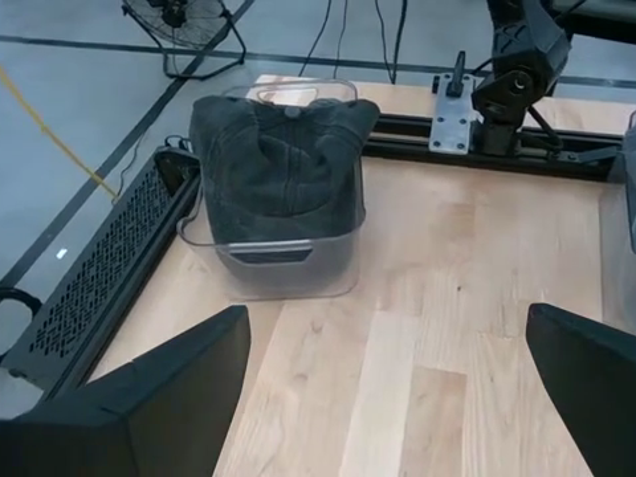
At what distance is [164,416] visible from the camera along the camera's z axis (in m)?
0.069

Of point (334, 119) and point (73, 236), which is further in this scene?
point (73, 236)

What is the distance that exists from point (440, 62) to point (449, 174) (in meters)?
2.101

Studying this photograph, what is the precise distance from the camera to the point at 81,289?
842 mm

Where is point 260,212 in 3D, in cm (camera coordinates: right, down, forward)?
(-5.4, -2.4, 41.1)

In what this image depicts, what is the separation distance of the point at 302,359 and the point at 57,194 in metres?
1.968

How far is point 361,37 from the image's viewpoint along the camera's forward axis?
2.647 metres

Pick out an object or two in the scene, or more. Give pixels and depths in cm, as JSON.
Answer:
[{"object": "darker hat", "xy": [277, 146], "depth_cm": 42.7}]

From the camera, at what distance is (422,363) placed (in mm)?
394

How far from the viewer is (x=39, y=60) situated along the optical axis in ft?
9.374

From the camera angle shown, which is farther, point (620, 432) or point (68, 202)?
point (68, 202)

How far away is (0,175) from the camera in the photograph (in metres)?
2.110

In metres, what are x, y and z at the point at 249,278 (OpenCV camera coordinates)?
(-0.065, 0.039, 0.419)

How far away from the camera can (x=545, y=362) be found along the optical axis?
0.310 feet

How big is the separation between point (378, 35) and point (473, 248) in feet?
8.315

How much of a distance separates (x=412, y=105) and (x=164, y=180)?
0.378 metres

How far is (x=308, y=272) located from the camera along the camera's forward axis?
408mm
